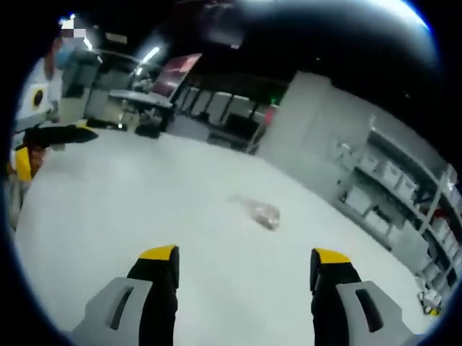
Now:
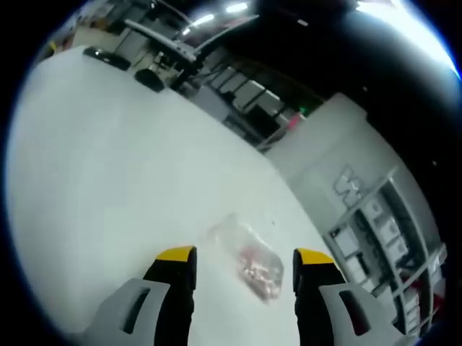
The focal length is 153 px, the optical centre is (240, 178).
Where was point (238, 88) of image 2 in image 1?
[208, 104]
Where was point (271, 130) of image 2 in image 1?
[252, 131]
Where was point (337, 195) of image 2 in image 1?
[333, 163]
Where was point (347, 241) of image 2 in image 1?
[358, 199]
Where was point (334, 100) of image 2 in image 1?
[297, 80]
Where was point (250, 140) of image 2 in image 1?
[237, 147]
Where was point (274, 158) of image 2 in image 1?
[264, 153]
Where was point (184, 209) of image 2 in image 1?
[209, 195]
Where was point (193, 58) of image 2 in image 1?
[170, 104]
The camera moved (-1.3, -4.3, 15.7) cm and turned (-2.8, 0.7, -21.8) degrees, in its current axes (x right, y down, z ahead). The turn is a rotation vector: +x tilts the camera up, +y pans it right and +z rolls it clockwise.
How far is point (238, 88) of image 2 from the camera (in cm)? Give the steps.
In image 1: (208, 104)
Lens distortion: too large to triangulate
Estimated depth ≈ 386.5 cm
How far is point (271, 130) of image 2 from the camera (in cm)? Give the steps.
In image 1: (252, 131)
Lens distortion: small
Corrected for the turn = (252, 131) rotated by (2.8, -0.7, 21.8) degrees = (269, 131)
Parallax in x = 269 − 271 = -2 px, too small to triangulate
Estimated depth ≈ 275.7 cm
